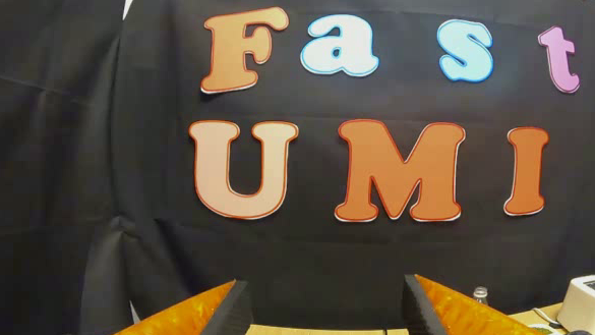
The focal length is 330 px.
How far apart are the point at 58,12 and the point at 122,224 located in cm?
76.6

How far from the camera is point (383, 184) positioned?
34.63 inches

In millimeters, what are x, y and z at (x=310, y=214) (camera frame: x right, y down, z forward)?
(36, 151, 913)

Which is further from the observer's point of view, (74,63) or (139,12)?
(139,12)

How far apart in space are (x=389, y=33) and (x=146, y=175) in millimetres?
920

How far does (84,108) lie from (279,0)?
0.74m

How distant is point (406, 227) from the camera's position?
0.87 m

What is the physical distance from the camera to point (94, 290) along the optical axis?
0.77 meters

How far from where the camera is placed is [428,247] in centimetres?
86.1

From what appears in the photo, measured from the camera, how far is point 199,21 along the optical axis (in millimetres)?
985

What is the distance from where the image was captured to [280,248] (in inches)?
36.56

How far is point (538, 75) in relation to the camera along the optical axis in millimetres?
796

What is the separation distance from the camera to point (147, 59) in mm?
983

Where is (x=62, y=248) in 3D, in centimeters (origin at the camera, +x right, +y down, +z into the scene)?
(-63.7, 26.7, 69.0)

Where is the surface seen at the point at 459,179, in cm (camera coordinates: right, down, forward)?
(45.8, 4.8, 84.6)

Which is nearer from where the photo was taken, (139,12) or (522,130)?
(522,130)

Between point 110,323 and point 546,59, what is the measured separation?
1693 mm

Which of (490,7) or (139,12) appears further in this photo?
(139,12)

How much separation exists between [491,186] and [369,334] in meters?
0.60

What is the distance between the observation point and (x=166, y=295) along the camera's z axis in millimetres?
968

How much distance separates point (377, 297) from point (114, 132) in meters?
1.01
